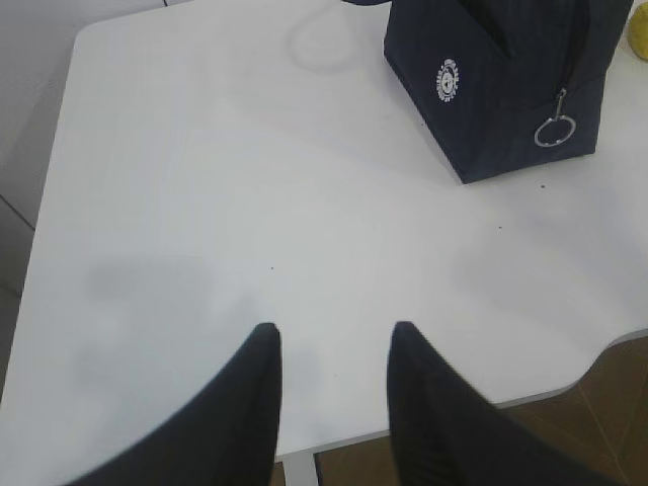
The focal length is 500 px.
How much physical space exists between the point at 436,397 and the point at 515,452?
1.7 centimetres

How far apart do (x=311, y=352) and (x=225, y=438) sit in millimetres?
310

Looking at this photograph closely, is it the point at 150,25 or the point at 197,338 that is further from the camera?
the point at 150,25

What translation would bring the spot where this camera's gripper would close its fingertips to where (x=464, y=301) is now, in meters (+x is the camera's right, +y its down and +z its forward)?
(0.105, 0.022, 0.263)

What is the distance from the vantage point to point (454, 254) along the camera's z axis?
409 millimetres

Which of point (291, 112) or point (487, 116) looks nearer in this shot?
point (487, 116)

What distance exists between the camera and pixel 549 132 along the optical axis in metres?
0.418

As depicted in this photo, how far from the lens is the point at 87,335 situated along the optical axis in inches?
16.05

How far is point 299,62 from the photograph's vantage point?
588mm

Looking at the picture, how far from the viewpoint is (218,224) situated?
0.460 m

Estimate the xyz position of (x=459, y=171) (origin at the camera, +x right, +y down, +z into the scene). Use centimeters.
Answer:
(12.1, -4.9, 44.8)

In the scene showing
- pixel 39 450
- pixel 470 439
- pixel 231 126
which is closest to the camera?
pixel 470 439

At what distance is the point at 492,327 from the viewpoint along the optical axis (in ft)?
1.208

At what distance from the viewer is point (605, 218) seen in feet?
1.347

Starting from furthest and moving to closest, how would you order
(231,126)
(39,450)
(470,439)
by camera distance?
(231,126), (39,450), (470,439)

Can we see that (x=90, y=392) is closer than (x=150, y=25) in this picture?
Yes

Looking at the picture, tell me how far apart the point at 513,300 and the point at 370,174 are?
172 millimetres

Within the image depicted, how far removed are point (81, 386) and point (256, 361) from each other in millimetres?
347

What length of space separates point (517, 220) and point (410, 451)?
0.358 metres

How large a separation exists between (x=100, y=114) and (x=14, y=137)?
23.4 cm

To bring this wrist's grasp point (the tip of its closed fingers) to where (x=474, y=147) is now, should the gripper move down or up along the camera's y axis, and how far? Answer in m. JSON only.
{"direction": "up", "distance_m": 0.102}

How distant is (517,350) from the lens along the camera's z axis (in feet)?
1.167

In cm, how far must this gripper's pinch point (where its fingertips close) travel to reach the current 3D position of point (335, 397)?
24.8

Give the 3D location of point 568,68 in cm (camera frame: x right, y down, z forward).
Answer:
(17.8, -11.6, 36.7)

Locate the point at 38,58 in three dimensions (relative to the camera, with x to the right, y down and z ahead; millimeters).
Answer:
(-386, -228, 681)

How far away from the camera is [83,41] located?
67.7cm

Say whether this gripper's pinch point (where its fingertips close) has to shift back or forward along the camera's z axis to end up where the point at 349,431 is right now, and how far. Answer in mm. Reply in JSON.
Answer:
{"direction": "forward", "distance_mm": 218}
